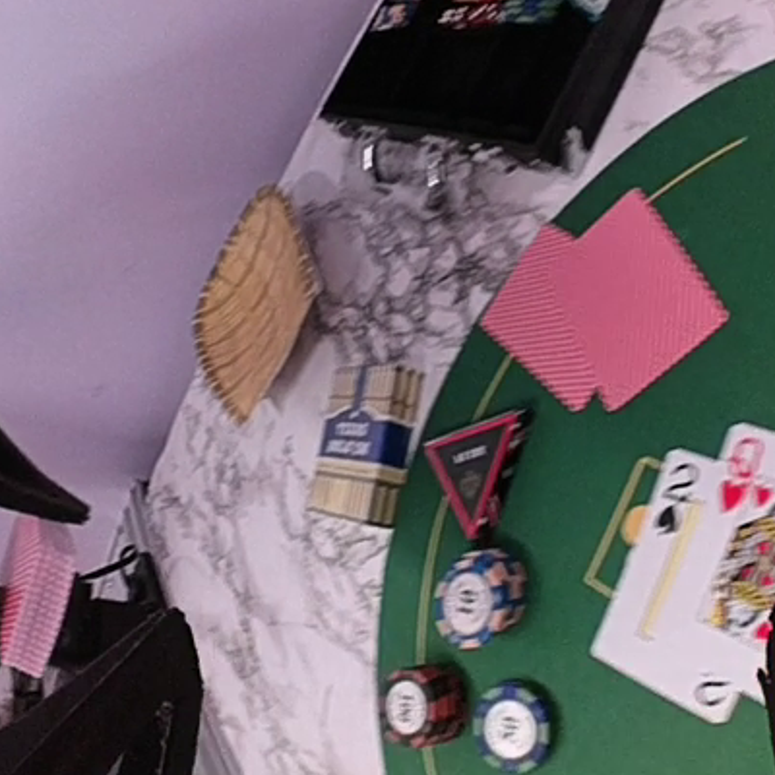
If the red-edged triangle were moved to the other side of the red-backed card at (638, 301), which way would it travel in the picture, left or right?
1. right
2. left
1. right
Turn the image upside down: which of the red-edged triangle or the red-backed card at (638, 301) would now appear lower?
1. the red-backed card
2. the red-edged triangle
1. the red-backed card
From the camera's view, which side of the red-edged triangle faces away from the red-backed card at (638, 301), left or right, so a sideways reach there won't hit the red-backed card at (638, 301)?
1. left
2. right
1. left
